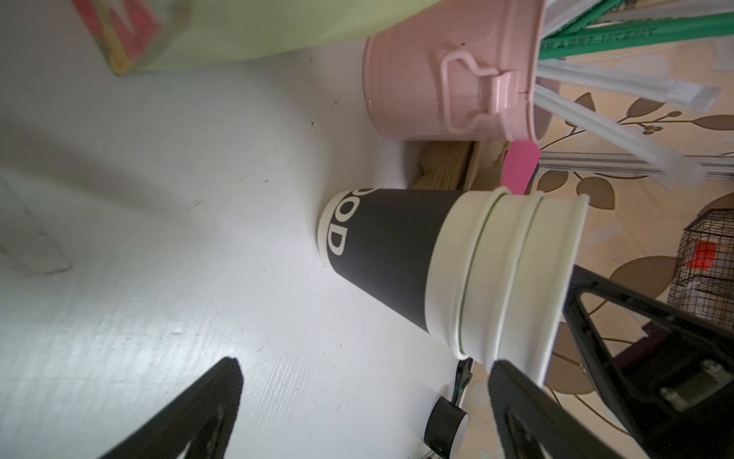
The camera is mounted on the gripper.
how far ahead of the gripper tips is the pink cup at 449,67 along its axis
(Unit: centimetres) No need to be exact. Number only. Answer: 11
My fingers vs the pink cup at 449,67: how far apart, left to right (centimetres)? No need to be exact. Number only. Use signs: + is right. Answer: +5
camera image wise should i go up or down to be aiming at the pink cup at 449,67 Answer: up
